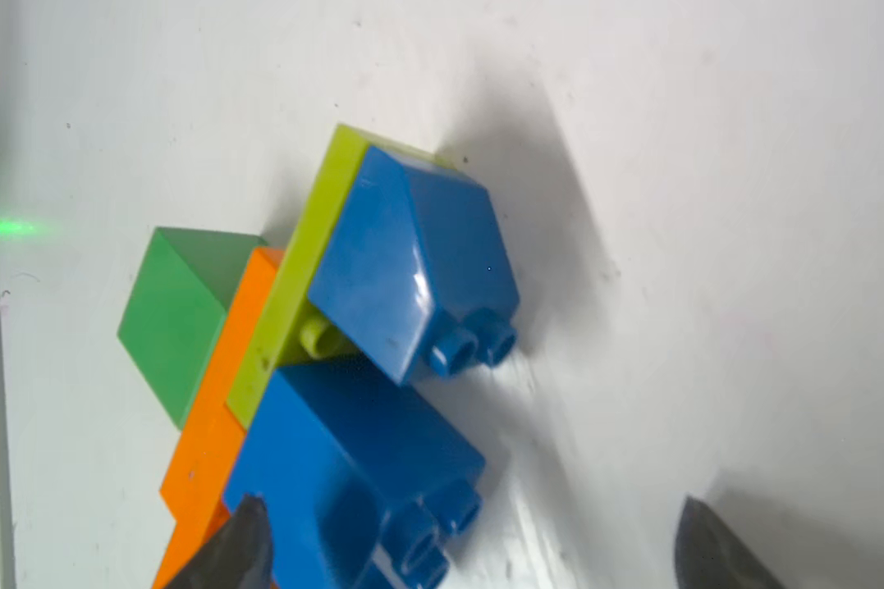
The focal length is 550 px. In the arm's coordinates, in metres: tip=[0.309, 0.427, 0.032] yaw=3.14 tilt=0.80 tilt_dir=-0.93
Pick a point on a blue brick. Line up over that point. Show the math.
Blue brick: pixel (351, 470)
Spot straight below the gripper: (524, 493)
Offset right in the picture ~ -0.018 m
Offset up in the picture ~ 0.009 m
Picture right, in the arm's axes = (cos(yaw), sin(yaw)) = (cos(3.14), sin(3.14)) = (-1.000, 0.002)
Picture up, in the arm's axes = (-sin(yaw), cos(yaw)) = (-0.002, -1.000)
Move = offset right * picture right + offset up * picture up = -0.018 * (-1.000, 0.002) + 0.009 * (-0.002, -1.000) = (0.018, -0.009) m
New position = tip + move = (0.309, 0.427) + (0.018, -0.009) = (0.327, 0.418) m
Distance to move = sqrt(0.018**2 + (-0.009)**2) = 0.02012 m
Lined up to begin with (within 0.02 m)? 0.02012 >= 0.02, so no
